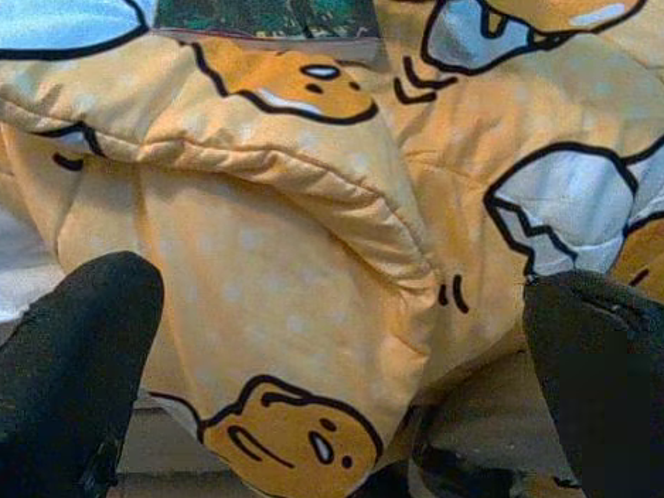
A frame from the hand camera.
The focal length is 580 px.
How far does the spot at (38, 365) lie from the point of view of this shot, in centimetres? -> 6.3 cm
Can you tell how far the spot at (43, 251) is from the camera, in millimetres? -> 345 mm
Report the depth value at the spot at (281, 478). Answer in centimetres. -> 41.7 cm
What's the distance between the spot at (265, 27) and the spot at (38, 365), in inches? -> 13.3 in
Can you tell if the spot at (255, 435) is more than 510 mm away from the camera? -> No
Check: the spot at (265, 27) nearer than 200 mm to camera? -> No
